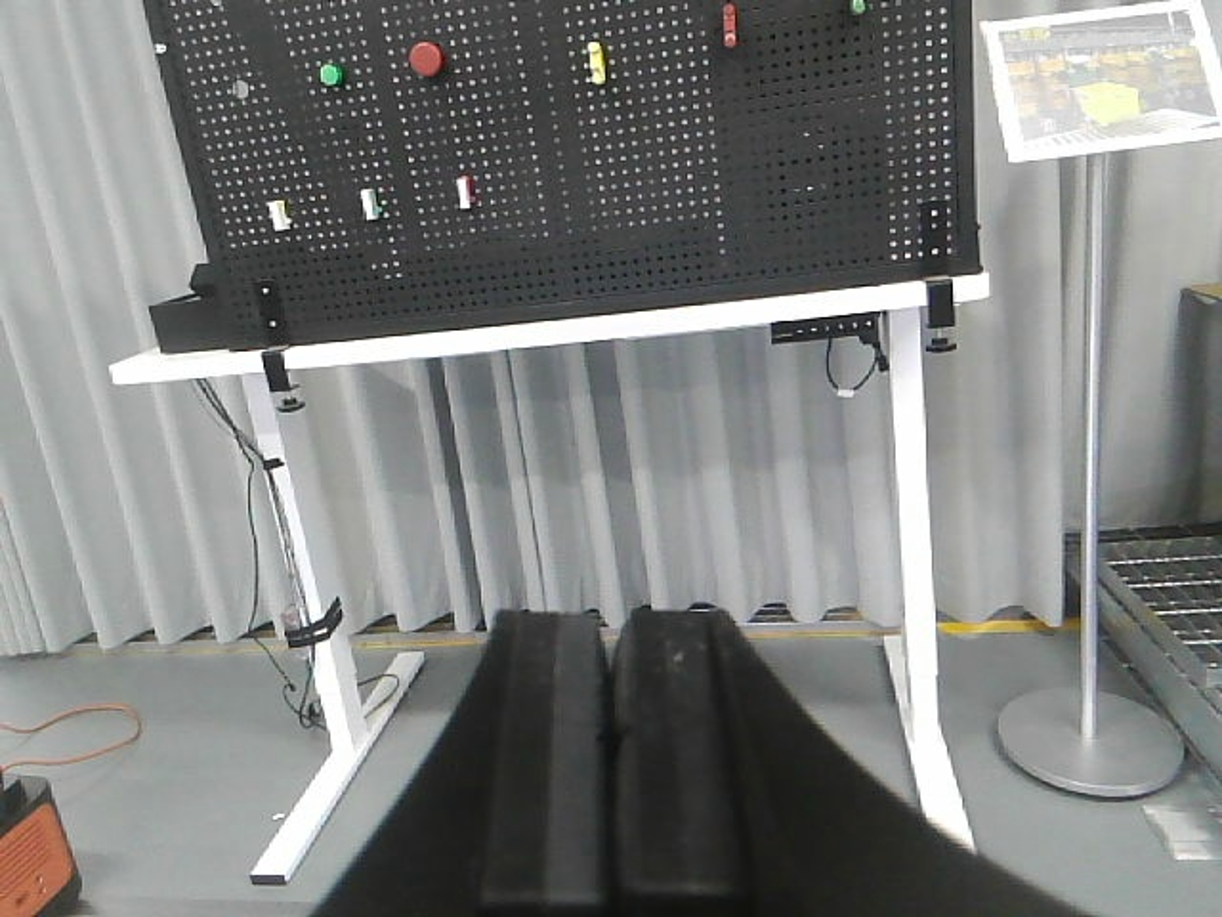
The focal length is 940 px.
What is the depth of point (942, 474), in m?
1.882
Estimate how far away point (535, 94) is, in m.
1.154
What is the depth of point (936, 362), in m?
1.797
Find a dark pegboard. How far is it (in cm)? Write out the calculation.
Position in the image: (787, 161)
Opposite edges: (189, 174), (970, 147)
Size in the image = sqrt((970 - 189)^2 + (174 - 147)^2) = 781 px
Actual size ≈ 97.2 cm
Distance from the camera = focal length * actual size / size in the image = 940 * 97.2 / 781 = 117.0 cm
